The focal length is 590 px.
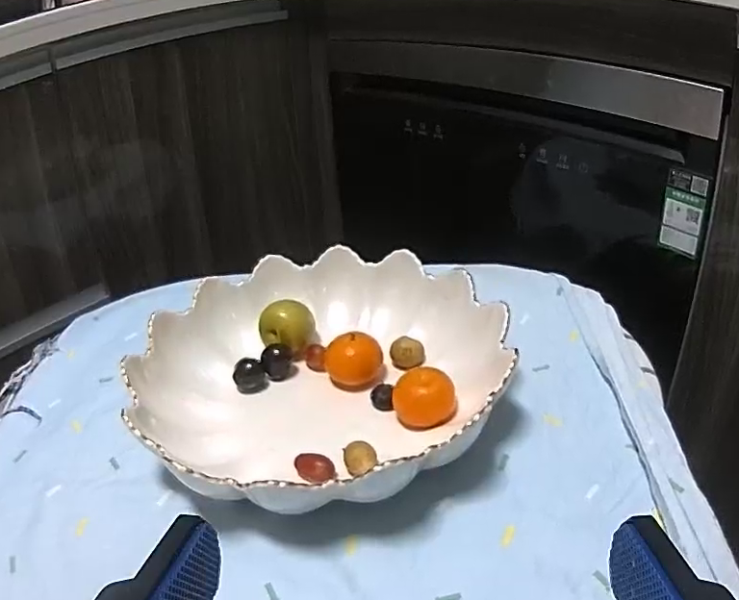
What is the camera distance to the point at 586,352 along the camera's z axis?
0.474 meters

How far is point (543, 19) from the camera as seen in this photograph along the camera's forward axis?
55.2 centimetres

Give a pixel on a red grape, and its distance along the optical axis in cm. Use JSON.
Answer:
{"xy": [313, 465], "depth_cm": 37.0}

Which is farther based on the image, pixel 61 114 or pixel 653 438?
pixel 61 114

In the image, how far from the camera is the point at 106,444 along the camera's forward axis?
42.8 centimetres

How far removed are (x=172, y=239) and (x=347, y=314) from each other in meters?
0.433

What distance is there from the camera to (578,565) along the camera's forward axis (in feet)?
0.981

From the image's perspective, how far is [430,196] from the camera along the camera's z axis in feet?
2.622

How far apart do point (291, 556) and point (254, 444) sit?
10.1cm

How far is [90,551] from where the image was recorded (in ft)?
1.108

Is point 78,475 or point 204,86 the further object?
point 204,86

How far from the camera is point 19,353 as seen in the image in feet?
2.380

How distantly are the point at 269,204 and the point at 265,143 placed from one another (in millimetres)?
100

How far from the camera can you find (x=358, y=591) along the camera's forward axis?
30.5 centimetres

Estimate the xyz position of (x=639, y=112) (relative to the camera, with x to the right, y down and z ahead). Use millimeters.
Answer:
(256, -187, 511)

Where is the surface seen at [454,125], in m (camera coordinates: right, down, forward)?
(0.103, -0.219, 0.712)

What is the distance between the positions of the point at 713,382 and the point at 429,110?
47.6cm

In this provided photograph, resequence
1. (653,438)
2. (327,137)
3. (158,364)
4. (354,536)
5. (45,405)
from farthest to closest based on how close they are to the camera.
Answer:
(327,137) > (45,405) > (158,364) > (653,438) > (354,536)
